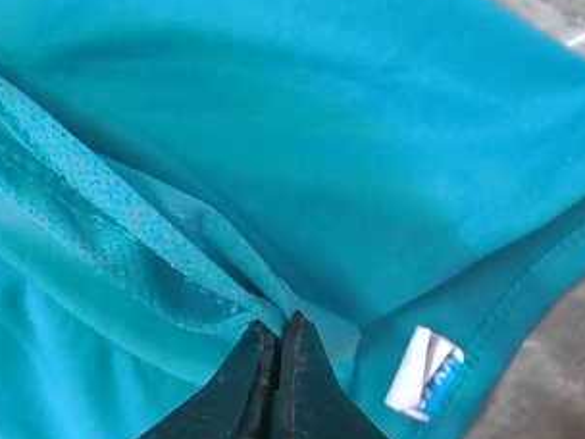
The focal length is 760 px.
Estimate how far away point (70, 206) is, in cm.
17.9
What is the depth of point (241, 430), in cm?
9.0
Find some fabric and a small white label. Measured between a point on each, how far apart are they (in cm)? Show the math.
Fabric: at (160, 35), depth ~ 21.5 cm
Small white label: at (428, 370), depth ~ 22.2 cm
Difference in the image plane ~ 12.3 cm
Depth difference = 22.2 - 21.5 = 0.7 cm
Straight-line distance = sqrt(difference in the image plane**2 + depth difference**2) = sqrt(12.3**2 + 0.7**2) = 12.3 cm
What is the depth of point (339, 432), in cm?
8.9
